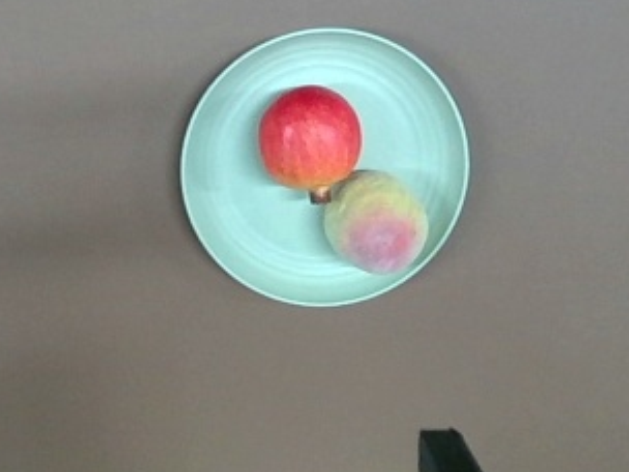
In terms of distance to the camera, between pixel (x=226, y=119) and pixel (x=611, y=396) the larger belongs to pixel (x=611, y=396).
The photo places pixel (x=77, y=65) at a depth of 61 centimetres.
The distance of pixel (x=226, y=119) from pixel (x=77, y=65) is about 13 centimetres.
From the lens, pixel (x=414, y=1) is about 62 centimetres away.
